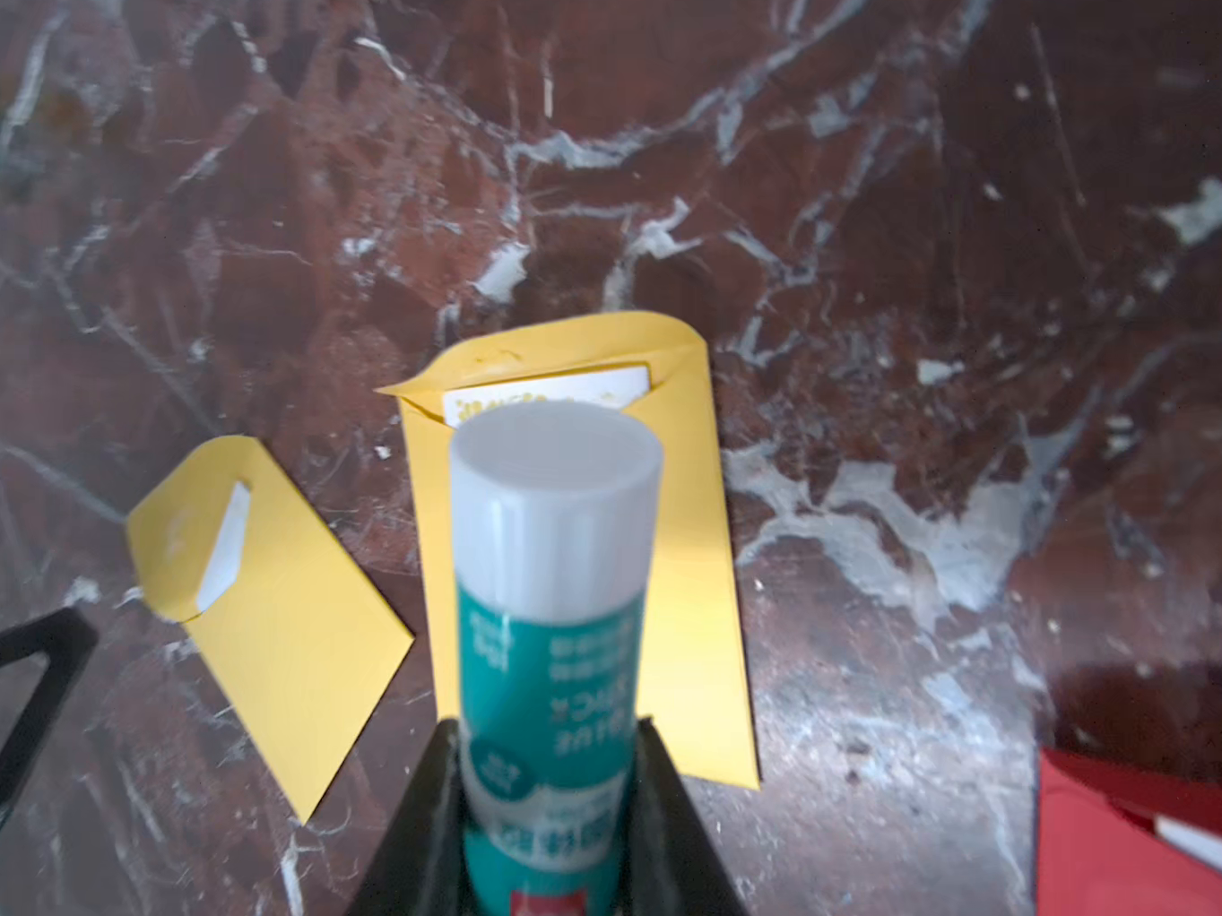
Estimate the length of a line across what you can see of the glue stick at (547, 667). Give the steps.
Physical size ≈ 1.8 cm
Edges: (461, 667), (637, 667)
Size in pixels = 637 - 461 = 176 px
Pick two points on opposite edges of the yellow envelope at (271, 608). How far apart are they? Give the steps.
Physical size ≈ 12.8 cm
Edges: (174, 470), (358, 732)
Size in pixels = √((358 - 174)² + (732 - 470)²) = 320 px
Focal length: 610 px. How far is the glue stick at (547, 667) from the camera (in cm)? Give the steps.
Depth = focal length · physical size / size in pixels = 610 · 1.8 / 176 = 6.2 cm
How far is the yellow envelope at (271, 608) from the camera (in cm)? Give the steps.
Depth = focal length · physical size / size in pixels = 610 · 12.8 / 320 = 24.4 cm
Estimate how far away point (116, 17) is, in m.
0.305
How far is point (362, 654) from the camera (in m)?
0.235
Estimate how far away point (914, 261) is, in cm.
13.6
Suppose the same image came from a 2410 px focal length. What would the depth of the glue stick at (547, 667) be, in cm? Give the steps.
Depth = focal length · physical size / size in pixels = 2410 · 1.8 / 176 = 24.6 cm
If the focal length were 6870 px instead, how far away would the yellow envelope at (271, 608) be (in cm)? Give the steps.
Depth = focal length · physical size / size in pixels = 6870 · 12.8 / 320 = 274.8 cm
